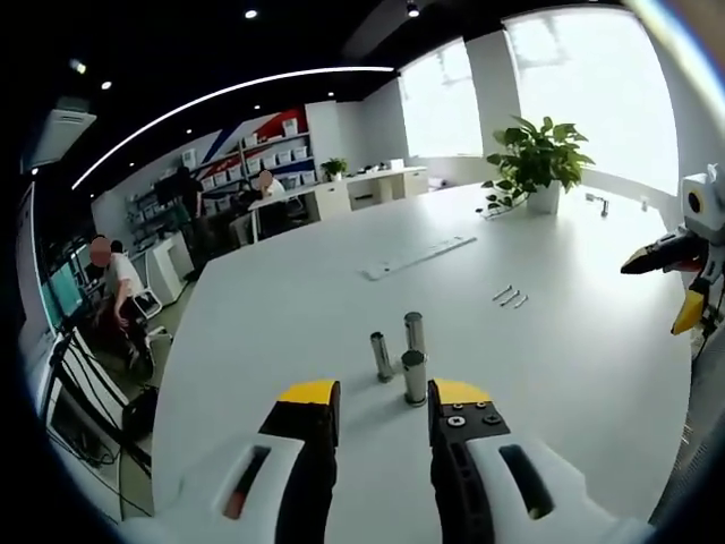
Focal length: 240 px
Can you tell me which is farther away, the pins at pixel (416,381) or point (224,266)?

point (224,266)

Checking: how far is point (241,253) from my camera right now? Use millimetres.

791mm

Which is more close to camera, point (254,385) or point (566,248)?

point (254,385)

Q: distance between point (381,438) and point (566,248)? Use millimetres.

570mm

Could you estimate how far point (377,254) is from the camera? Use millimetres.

566mm

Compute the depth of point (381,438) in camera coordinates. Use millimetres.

188mm

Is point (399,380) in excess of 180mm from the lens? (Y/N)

Y

